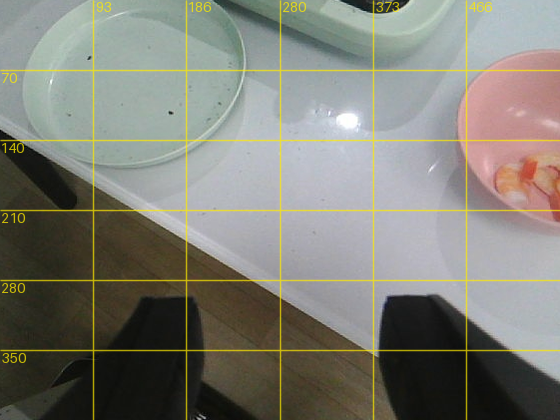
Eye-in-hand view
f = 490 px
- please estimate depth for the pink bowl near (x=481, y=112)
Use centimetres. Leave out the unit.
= 34.5
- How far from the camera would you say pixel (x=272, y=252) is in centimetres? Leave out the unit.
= 35.5
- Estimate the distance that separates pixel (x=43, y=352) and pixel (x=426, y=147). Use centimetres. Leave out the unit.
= 105.0
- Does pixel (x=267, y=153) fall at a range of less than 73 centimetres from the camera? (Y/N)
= Y
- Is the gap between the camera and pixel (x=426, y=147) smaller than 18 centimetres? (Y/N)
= N
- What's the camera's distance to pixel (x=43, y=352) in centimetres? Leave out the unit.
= 112.3
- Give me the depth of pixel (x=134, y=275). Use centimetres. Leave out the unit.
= 117.4
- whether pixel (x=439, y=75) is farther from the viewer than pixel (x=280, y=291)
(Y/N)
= Y
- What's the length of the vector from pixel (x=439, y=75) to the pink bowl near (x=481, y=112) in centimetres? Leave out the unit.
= 7.6
